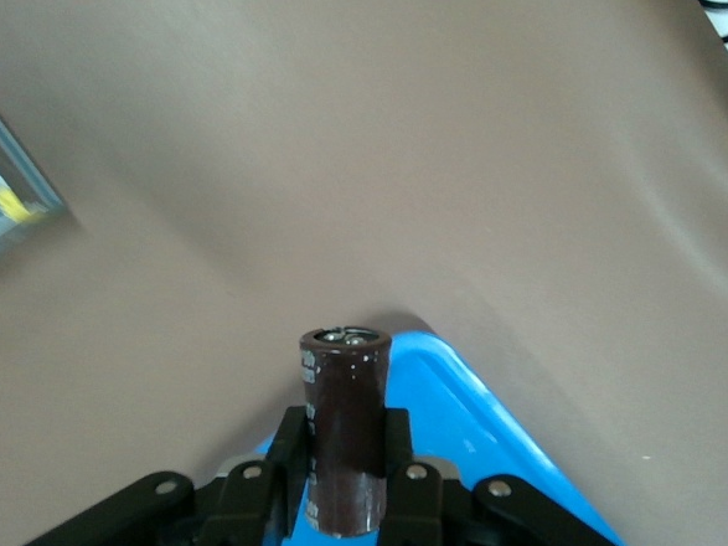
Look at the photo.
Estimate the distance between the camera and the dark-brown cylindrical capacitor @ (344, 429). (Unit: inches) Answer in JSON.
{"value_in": 5.7}
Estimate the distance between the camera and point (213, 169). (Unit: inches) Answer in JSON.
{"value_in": 13.3}
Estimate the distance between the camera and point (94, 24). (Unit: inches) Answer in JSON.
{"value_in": 12.7}
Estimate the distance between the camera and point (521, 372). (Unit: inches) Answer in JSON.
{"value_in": 14.7}
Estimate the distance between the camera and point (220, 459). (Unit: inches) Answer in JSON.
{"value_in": 14.5}
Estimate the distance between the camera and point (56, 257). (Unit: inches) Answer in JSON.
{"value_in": 13.4}
